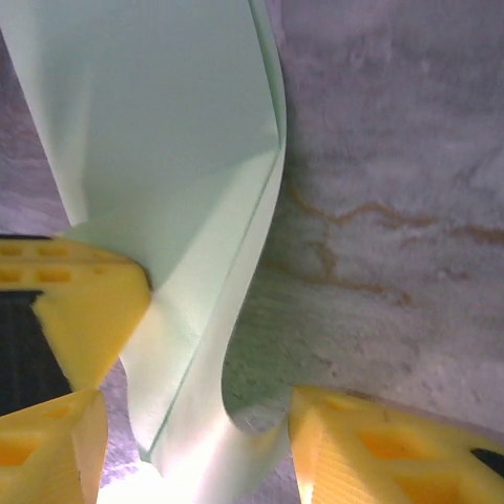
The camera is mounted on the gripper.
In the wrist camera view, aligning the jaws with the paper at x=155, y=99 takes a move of 1.1 cm to the left and 6.2 cm up.
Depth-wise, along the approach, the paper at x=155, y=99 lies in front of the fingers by 4.8 cm.
